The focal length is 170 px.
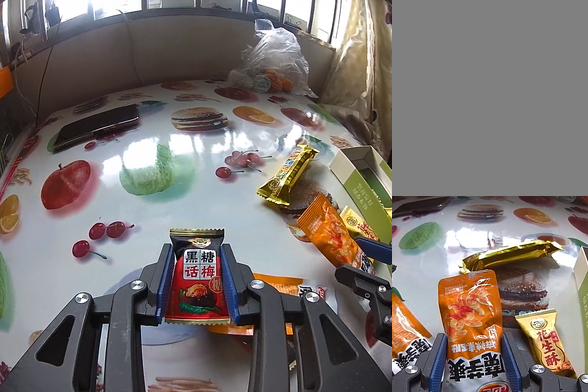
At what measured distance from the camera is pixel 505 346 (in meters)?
0.11

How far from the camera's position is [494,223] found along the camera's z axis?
0.28 metres

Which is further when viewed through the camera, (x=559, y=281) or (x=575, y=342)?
(x=559, y=281)

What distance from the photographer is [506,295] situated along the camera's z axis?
178mm

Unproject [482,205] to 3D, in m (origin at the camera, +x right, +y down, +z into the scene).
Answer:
(-0.013, -0.198, 0.337)

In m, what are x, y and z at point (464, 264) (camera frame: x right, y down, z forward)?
(-0.031, -0.037, 0.200)

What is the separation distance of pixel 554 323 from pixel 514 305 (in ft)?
0.16

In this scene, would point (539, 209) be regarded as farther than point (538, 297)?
Yes

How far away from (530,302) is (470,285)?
0.07 metres

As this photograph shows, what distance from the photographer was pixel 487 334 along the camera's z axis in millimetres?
118

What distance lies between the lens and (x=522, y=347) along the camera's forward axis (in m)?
0.14

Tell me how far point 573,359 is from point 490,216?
0.28 m

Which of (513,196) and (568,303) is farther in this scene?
(513,196)

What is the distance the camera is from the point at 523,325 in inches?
5.57

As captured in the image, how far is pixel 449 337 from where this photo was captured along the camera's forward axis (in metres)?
0.12

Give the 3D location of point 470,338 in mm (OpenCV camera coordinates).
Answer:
(-13, 32, 115)

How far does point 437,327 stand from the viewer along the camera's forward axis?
15.7cm

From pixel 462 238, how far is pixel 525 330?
0.601 ft

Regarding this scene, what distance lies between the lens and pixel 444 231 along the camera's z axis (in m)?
0.27

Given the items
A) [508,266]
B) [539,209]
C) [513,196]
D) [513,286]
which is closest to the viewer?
[513,286]

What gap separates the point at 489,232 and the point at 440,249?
3.25 inches

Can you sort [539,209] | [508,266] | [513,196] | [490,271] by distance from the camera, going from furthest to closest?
[513,196] → [539,209] → [508,266] → [490,271]

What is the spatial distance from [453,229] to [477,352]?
23.2 cm
